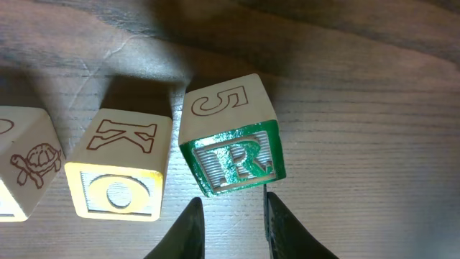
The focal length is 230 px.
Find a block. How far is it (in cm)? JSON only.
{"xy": [228, 134], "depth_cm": 6.9}
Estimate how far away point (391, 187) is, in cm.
14.2
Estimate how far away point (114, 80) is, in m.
0.09
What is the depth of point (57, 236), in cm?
14.5
